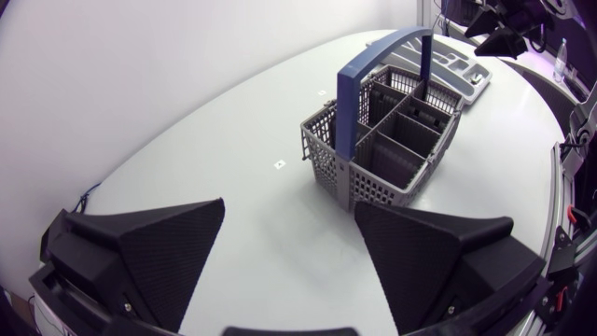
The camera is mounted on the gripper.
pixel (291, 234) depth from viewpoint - 28.6 cm
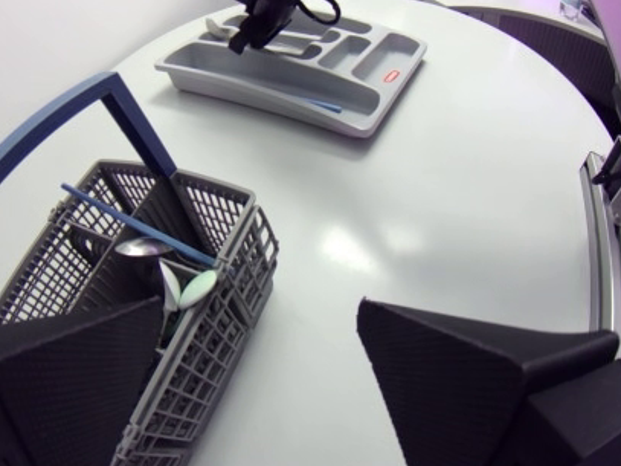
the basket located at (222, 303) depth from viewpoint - 19.2 cm
